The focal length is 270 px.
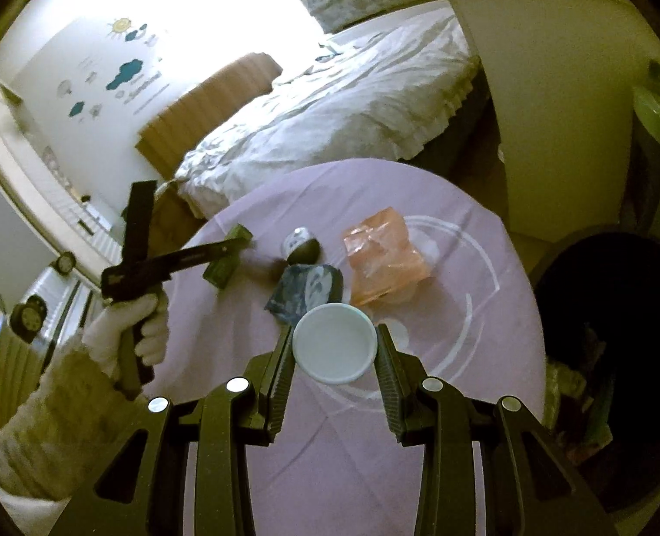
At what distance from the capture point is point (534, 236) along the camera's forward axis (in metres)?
0.68

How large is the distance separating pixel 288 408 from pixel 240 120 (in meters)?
2.28

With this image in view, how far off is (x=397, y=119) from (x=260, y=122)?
1306 mm

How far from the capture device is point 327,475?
0.13 meters

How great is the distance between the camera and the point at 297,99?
1.60 m

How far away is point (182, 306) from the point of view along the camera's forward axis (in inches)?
13.84

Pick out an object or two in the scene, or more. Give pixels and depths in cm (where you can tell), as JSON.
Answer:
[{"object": "blue wrapper", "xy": [305, 292], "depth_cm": 21.6}, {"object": "dark bin", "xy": [611, 329]}, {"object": "orange plastic bag", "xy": [383, 255], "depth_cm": 19.1}, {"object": "white paper cup", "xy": [336, 344], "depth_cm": 11.2}]

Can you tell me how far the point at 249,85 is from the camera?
7.035ft

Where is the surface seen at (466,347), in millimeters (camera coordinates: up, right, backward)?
(-48, 82, -141)

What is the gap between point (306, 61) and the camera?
1.97 metres

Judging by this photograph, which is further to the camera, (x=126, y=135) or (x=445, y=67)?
(x=126, y=135)

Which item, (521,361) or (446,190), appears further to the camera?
(446,190)

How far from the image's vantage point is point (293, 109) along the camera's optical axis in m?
1.33

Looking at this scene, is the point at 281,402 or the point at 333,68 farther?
the point at 333,68

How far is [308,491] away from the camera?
130mm

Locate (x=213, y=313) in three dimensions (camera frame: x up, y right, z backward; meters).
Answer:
(-0.055, -0.141, -0.301)

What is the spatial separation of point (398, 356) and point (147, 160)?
103.31 inches

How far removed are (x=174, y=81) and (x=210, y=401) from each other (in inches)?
114.16
